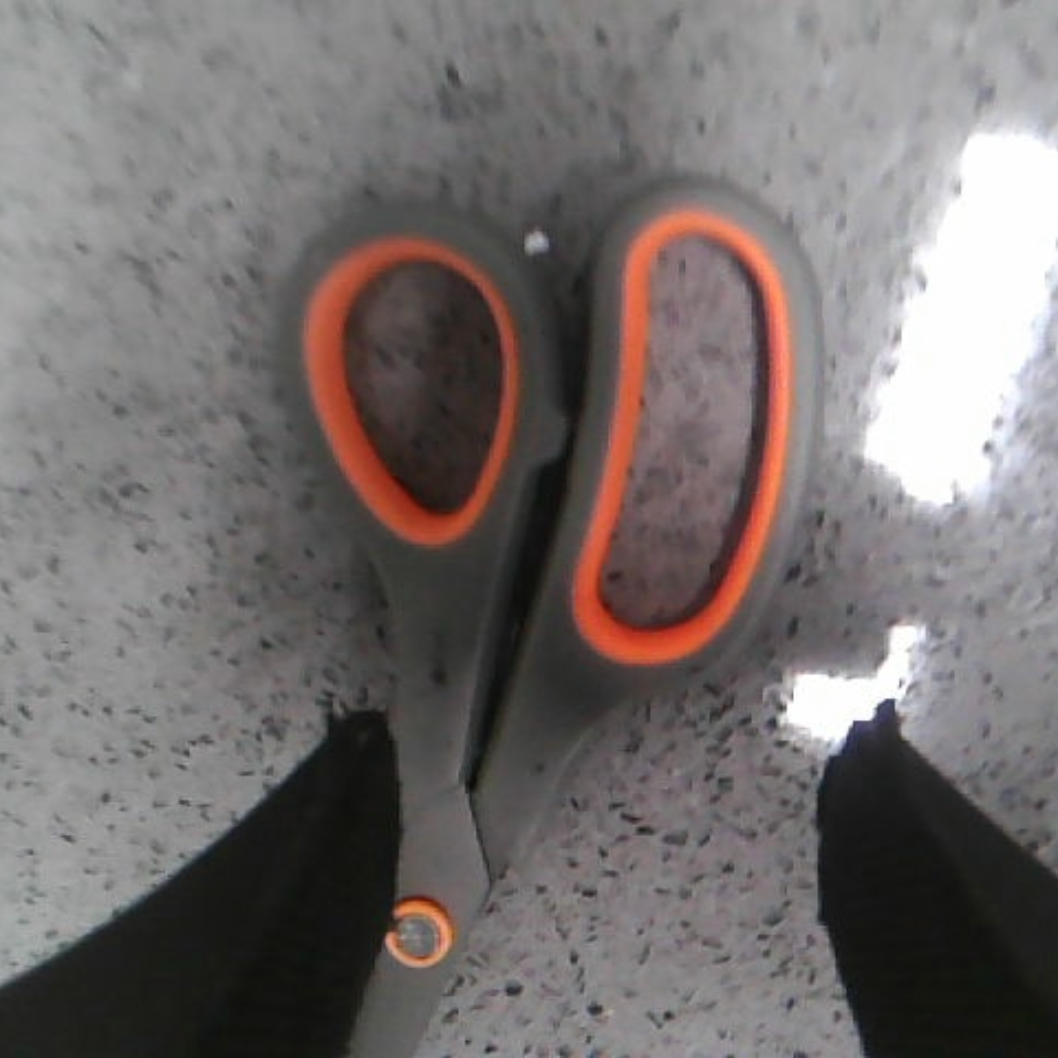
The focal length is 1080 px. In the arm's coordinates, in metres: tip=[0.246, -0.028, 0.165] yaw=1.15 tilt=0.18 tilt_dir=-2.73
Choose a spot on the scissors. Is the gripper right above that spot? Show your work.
Scissors: pixel (514, 651)
Where the gripper would land: (646, 652)
Offset right in the image ≈ -0.020 m
Offset up in the image ≈ -0.002 m
Image right, in the arm's axes = (cos(yaw), sin(yaw)) = (cos(1.15), sin(1.15)) = (0.408, 0.913)
Image up, in the arm's axes = (-sin(yaw), cos(yaw)) = (-0.913, 0.408)
Move = offset right * image right + offset up * image up = -0.020 * (0.408, 0.913) + (-0.002) * (-0.913, 0.408) = (-0.006, -0.019) m
Goal = tip + move = (0.246, -0.028) + (-0.006, -0.019) = (0.240, -0.047) m
Length of the move = sqrt((-0.006)^2 + (-0.019)^2) = 0.01992 m
Lined up (within 0.02 m)? 0.01992 < 0.02, so yes
